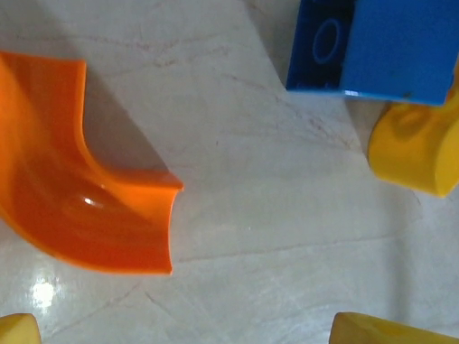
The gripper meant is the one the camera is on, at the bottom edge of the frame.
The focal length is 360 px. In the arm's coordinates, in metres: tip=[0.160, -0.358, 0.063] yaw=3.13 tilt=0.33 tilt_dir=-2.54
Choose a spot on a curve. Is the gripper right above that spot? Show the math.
Curve: at (69, 189)
Going straight down, the gripper lands at: (160, 283)
Offset right in the image ≈ -0.026 m
Offset up in the image ≈ 0.033 m
Image right, in the arm's axes = (cos(yaw), sin(yaw)) = (cos(3.13), sin(3.13)) = (-1.000, 0.012)
Image up, in the arm's axes = (-sin(yaw), cos(yaw)) = (-0.012, -1.000)
Move = offset right × image right + offset up × image up = -0.026 × (-1.000, 0.012) + 0.033 × (-0.012, -1.000) = (0.026, -0.033) m
New position = tip + move = (0.160, -0.358) + (0.026, -0.033) = (0.186, -0.391) m
Distance to move = √(0.026² + (-0.033)²) = 0.042 m
Lined up (within 0.02 m)? 0.042 ≥ 0.02, so no
